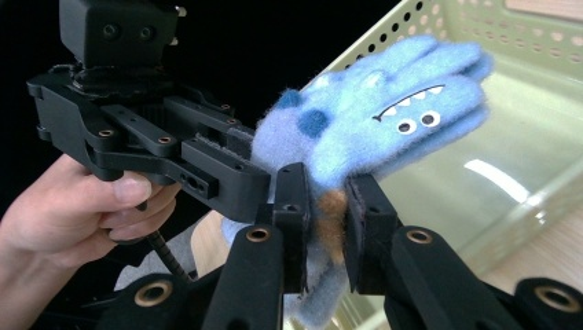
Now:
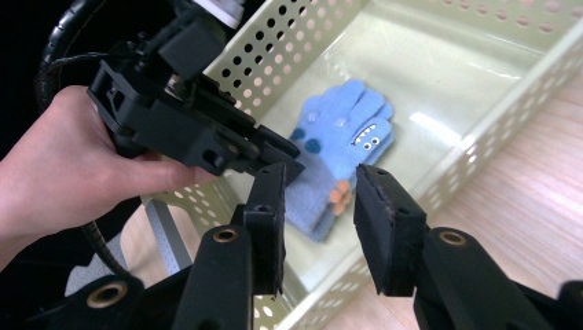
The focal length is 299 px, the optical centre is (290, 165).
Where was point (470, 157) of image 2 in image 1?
[540, 213]
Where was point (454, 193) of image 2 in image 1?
[519, 245]
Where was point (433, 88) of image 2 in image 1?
[502, 143]
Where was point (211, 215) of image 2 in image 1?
hidden
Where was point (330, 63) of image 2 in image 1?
hidden
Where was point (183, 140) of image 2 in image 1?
moved
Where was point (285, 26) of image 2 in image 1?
hidden
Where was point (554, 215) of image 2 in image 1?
out of view
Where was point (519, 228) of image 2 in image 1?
out of view
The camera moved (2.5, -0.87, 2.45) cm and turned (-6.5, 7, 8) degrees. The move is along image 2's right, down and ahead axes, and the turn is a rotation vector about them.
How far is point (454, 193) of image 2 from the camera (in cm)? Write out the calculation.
Same point in image 1: (519, 245)
Lens distortion: small
Corrected for the turn = (519, 245) rotated by (6.5, -7, -8) degrees = (468, 178)
Disparity in y = 178 − 193 = -15 px
Pixels from centre = 178 − 165 = 13 px
Depth = (focal length × move down − pixels from centre × move ahead) / disparity = (299 × (-0.87) − 13 × 2.45) / (-15) = (-260.13 − 31.85) / (-15) = -291.98 / (-15) = 19.5 cm
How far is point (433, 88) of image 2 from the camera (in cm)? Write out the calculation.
Same point in image 1: (502, 143)
Lens distortion: small
Corrected for the turn = (502, 143) rotated by (6.5, -7, -8) degrees = (448, 86)
Disparity in x = 448 − 433 = 15 px
Pixels from centre = 448 − 290 = 158 px
Depth = (focal length × move right − pixels from centre × move ahead) / disparity = (299 × 2.5 − 158 × 2.45) / 15 = (747.5 − 387.1) / 15 = 360.4 / 15 = 24.0 cm
